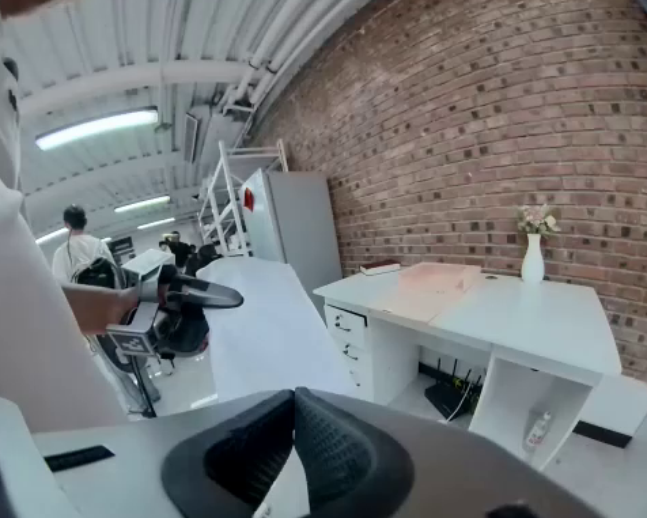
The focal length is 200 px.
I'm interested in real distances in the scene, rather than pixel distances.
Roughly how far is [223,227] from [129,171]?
2952 mm

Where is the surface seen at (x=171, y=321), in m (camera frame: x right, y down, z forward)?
(-0.239, 0.096, 0.260)

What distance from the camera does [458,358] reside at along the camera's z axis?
117.7 cm

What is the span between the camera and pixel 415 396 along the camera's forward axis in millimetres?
1264

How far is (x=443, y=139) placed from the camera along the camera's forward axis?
1.09m

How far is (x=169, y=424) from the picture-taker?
4.6cm

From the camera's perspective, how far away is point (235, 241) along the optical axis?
228.5cm

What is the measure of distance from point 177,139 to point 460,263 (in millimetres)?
4552

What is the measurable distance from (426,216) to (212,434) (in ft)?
4.85

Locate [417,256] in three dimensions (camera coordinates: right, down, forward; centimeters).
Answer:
(65.5, -2.7, 139.8)

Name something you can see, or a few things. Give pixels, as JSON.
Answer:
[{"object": "sheet", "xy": [261, 324]}]

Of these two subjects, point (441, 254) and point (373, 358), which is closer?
point (373, 358)

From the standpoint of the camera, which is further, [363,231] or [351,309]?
[363,231]

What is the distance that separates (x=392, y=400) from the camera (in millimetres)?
1275

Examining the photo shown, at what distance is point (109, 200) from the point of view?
3.64 m

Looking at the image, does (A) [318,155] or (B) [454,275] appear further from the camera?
(A) [318,155]

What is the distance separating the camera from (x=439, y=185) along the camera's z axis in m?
1.19

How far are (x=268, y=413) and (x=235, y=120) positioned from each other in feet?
11.30
